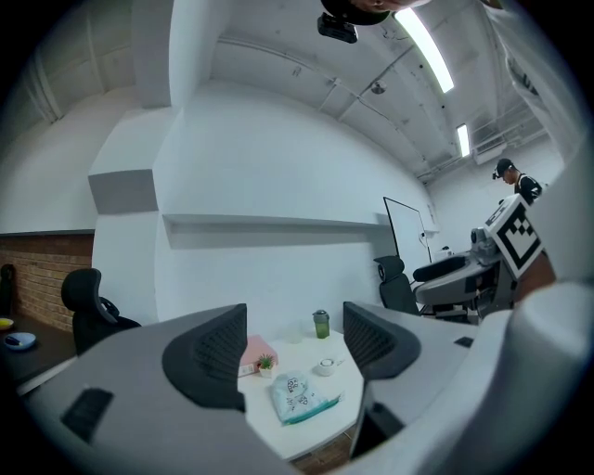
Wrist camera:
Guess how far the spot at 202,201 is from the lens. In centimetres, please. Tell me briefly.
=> Somewhere near 62.7 centimeters.
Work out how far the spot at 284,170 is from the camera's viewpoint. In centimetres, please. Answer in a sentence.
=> It's roughly 90.7 centimeters from the lens.
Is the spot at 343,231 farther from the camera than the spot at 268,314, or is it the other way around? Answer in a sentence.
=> The spot at 343,231 is more distant.
